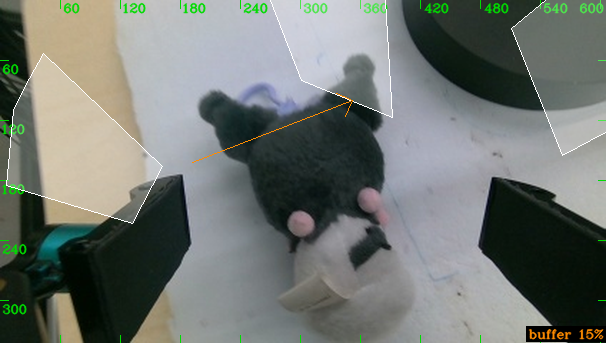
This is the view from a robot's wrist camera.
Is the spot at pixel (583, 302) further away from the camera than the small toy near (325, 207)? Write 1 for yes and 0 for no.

0

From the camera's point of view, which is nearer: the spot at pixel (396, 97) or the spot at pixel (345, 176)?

The spot at pixel (345, 176)

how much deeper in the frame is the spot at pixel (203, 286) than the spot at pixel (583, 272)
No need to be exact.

4 inches

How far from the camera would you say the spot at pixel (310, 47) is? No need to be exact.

8 inches

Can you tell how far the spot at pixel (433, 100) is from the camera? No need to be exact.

7 inches

